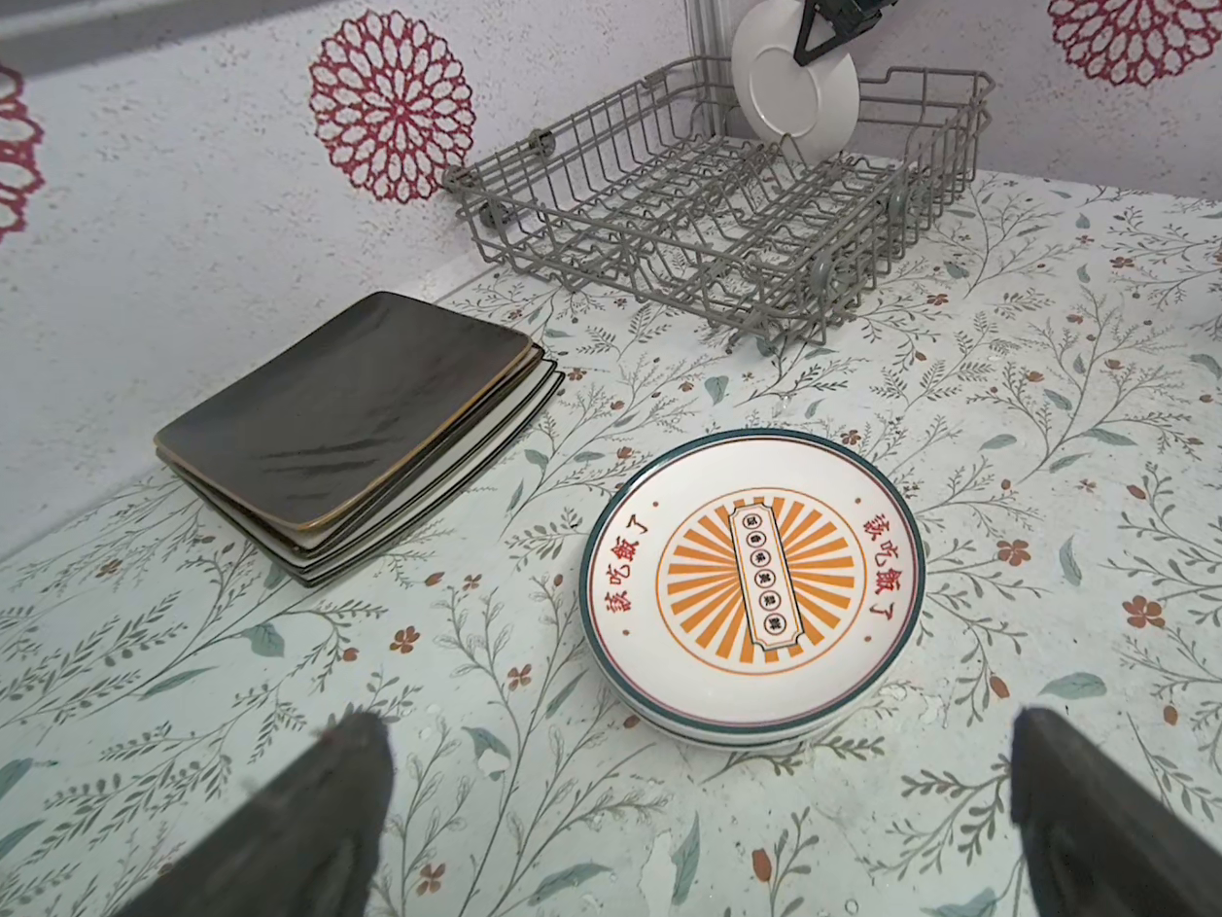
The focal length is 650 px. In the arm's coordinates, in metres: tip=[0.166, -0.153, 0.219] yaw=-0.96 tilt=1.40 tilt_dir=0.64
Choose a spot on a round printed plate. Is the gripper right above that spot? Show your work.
Round printed plate: pixel (754, 567)
Spot straight below the gripper: below the image
Gap right in the image ≈ 0.000 m
Gap up in the image ≈ 0.186 m
Image right, in the arm's axes = (cos(yaw), sin(yaw)) = (cos(-0.96), sin(-0.96)) = (0.574, -0.819)
Image up, in the arm's axes = (-sin(yaw), cos(yaw)) = (0.819, 0.574)
Move = gap right × image right + gap up × image up = 0.000 × (0.574, -0.819) + 0.186 × (0.819, 0.574) = (0.152, 0.107) m
Goal = tip + move = (0.166, -0.153) + (0.152, 0.107) = (0.318, -0.046) m
Distance to move = √(0.152² + 0.107²) = 0.186 m
Lined up (within 0.02 m)? 0.186 ≥ 0.02, so no
